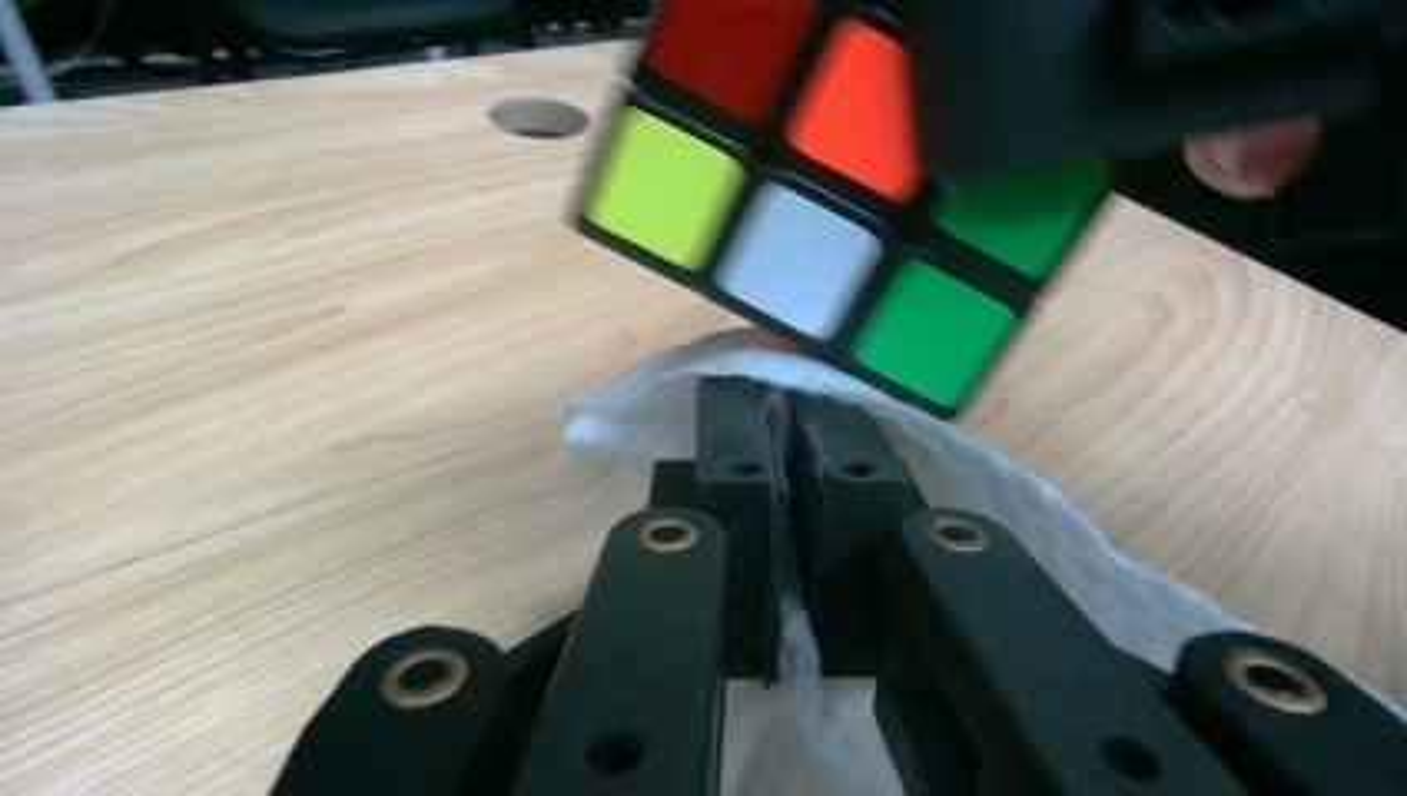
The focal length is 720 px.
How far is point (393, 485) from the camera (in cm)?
18.7
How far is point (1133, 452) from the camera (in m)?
0.24
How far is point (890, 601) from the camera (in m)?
0.08
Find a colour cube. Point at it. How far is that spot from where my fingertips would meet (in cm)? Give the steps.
Where the fingertips would meet: pixel (765, 446), depth ≈ 11.4 cm
Colour cube: pixel (758, 190), depth ≈ 8.3 cm
Forward = object depth - fingertip depth = 8.3 - 11.4 = -3.1 cm
Right of the fingertips ≈ -0.3 cm
Down from the fingertips ≈ -3.1 cm
Straight-line distance = √(forward² + right² + down²) = √((-3.1)² + (-0.3)² + (-3.1)²) = 4.4 cm
